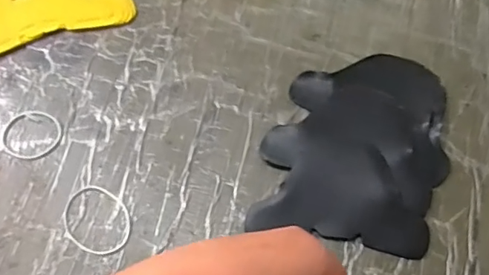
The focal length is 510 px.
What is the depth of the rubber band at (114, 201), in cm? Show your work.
Opposite edges: (97, 185), (97, 256)
Actual span ≈ 5.6 cm
Span in the image = 256 - 185 = 71 px
Depth = focal length · actual span / span in the image = 510 · 5.6 / 71 = 40.2 cm
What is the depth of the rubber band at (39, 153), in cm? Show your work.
Opposite edges: (1, 136), (62, 135)
Actual span ≈ 5.2 cm
Span in the image = √((62 - 1)² + (136 - 135)²) = 61 px
Depth = focal length · actual span / span in the image = 510 · 5.2 / 61 = 43.5 cm
